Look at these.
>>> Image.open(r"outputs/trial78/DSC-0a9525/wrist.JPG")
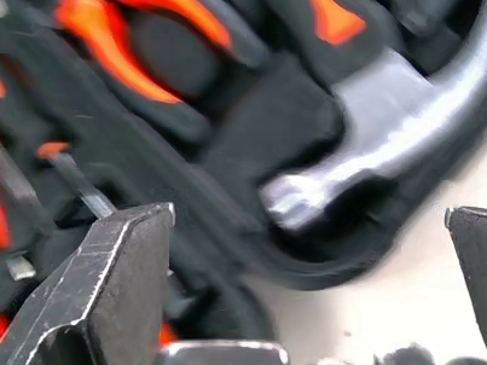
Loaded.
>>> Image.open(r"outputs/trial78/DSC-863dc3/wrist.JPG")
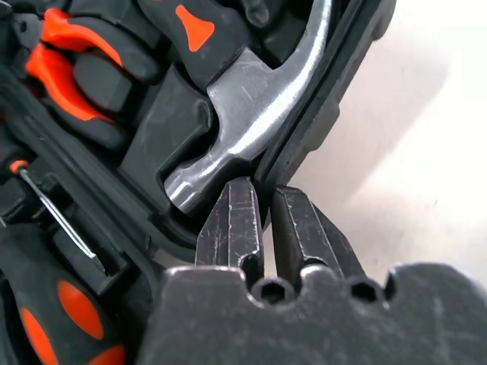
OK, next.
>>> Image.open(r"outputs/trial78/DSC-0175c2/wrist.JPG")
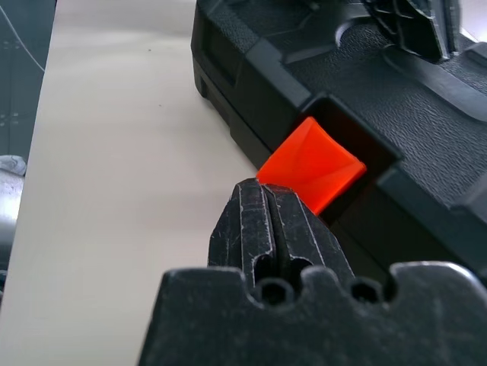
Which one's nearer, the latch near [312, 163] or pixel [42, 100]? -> The latch near [312, 163].
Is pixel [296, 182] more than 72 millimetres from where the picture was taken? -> Yes.
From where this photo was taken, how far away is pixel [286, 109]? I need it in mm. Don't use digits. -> One hundred eighteen millimetres.
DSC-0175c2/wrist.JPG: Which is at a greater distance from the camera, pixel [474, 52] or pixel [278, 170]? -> Pixel [474, 52].
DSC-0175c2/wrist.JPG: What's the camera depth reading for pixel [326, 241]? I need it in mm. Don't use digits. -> Seventy millimetres.
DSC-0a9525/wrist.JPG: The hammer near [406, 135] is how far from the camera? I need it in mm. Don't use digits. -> One hundred fifty millimetres.
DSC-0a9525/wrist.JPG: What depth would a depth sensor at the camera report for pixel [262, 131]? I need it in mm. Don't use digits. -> One hundred seventy-three millimetres.
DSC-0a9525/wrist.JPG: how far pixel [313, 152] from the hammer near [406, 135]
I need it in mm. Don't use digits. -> Thirty-two millimetres.
